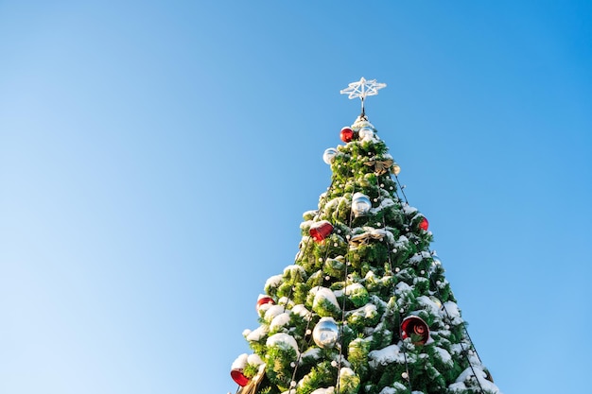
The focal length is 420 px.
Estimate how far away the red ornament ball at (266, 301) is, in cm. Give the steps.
Edge pixels: (256, 308), (274, 300)
Real size ~ 31.9 cm
Apparent size = sqrt((274 - 256)**2 + (308 - 300)**2) = 20 px
Depth = focal length * real size / apparent size = 420 * 31.9 / 20 = 669.9 cm
